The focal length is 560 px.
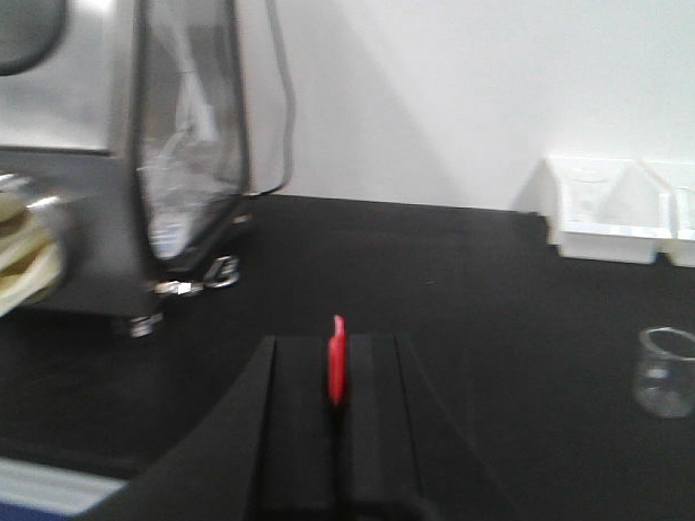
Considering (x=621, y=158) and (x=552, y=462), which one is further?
(x=621, y=158)

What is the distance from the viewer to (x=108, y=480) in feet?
1.613

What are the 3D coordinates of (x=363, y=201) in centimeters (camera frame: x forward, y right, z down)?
(110.4, 3.3, -11.8)

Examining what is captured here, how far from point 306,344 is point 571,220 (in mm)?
811

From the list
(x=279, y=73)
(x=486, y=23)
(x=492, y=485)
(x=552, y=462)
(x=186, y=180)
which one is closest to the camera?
(x=492, y=485)

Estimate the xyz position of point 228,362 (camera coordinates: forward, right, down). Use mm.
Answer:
(627, -133, 114)

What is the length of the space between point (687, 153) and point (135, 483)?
3.668 ft

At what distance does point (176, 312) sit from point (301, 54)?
1.821ft

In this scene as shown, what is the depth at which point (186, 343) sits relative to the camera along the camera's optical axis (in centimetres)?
66.0

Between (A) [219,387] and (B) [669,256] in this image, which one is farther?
(B) [669,256]

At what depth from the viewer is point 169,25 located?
2.466 feet

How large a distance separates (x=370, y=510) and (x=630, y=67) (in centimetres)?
104.4

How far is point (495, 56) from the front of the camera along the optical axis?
0.962 m

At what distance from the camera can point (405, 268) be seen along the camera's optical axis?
33.28 inches

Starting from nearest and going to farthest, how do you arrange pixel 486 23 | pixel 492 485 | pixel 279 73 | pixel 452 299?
pixel 492 485 < pixel 452 299 < pixel 486 23 < pixel 279 73

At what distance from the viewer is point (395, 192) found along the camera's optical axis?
1097mm

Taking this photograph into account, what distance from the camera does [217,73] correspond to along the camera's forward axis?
0.857 m

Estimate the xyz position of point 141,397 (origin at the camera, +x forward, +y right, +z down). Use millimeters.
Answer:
(574, -210, 140)

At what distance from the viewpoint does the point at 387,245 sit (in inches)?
36.27

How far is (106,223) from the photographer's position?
1.934ft

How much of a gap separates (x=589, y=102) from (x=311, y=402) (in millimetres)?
1016

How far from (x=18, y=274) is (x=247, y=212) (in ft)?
1.543

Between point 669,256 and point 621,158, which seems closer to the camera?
point 669,256
